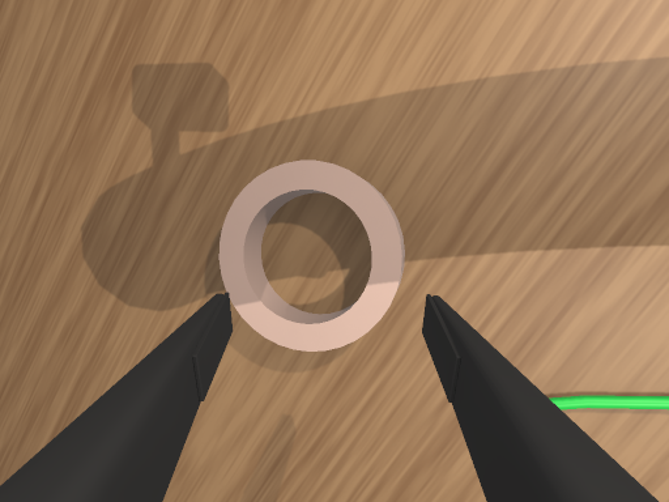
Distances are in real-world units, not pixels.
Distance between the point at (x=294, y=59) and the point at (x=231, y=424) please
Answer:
approx. 24.2 cm
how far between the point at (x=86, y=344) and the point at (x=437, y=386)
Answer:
approx. 25.5 cm
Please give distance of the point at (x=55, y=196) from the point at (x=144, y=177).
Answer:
approx. 8.0 cm
